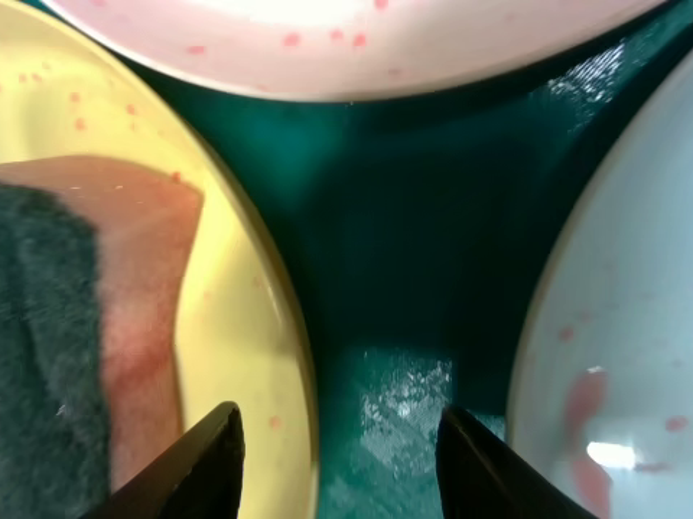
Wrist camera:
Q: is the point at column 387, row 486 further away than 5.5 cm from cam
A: Yes.
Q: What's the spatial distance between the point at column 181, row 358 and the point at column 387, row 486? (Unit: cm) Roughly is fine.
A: 6
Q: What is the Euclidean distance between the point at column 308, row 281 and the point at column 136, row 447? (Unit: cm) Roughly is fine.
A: 6
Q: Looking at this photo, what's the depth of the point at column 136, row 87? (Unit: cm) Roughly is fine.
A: 10
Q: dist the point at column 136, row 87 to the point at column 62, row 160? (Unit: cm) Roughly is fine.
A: 3
